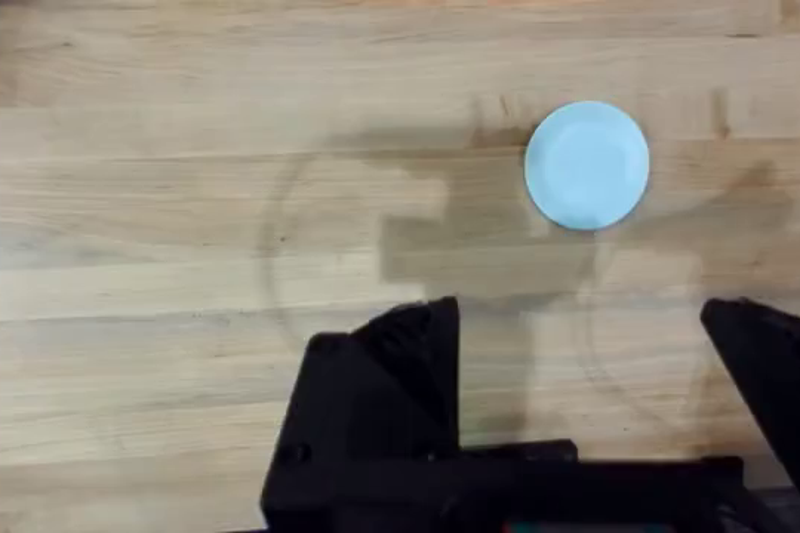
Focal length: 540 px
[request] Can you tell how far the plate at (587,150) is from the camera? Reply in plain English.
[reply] 49.0 cm or so.
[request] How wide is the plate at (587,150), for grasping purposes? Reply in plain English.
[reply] Maybe 11.3 cm.
